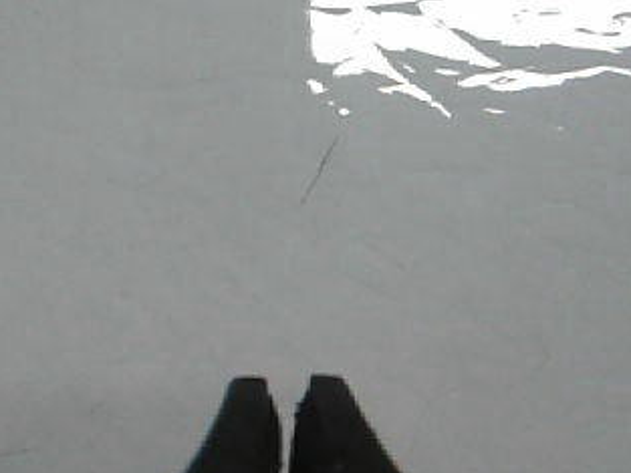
[request] What's the spatial distance between the point at (x=462, y=429) and the point at (x=176, y=222)? Give it in cm. Digits only.
[reply] 7
[request] What's the spatial distance between the point at (x=25, y=317) and the point at (x=345, y=33)? Give it in cm. Digits only.
[reply] 9
[request] What's the spatial distance between the point at (x=91, y=314) and the point at (x=55, y=111)? Give it in cm. Digits only.
[reply] 5
[request] From the viewpoint of this shot, is the point at (x=498, y=403) under 40 cm away? (yes/no)
[reply] Yes.
